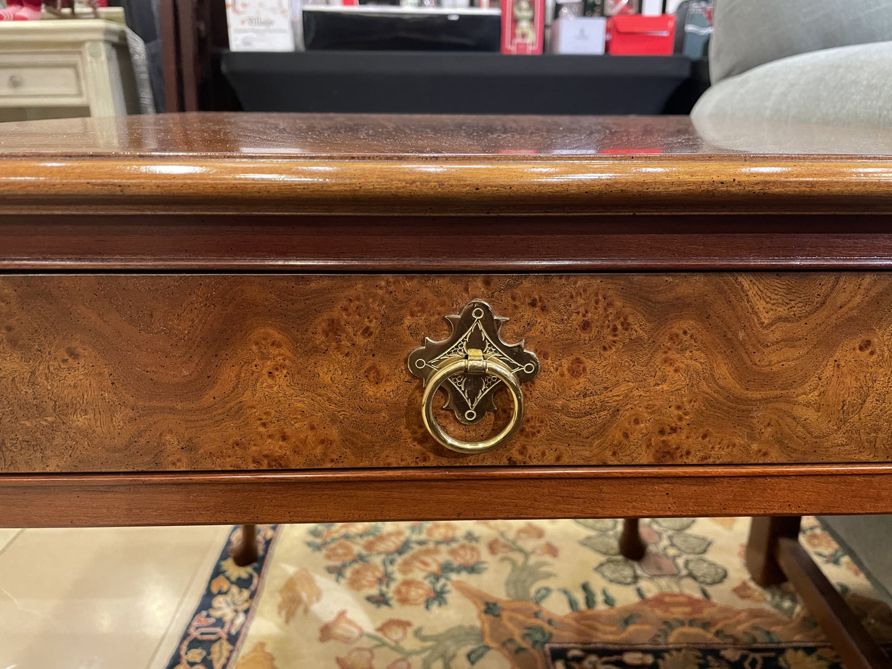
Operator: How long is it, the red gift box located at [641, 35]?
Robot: Maybe 0.21 m.
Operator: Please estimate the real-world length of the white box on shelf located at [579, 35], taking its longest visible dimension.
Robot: around 0.17 m
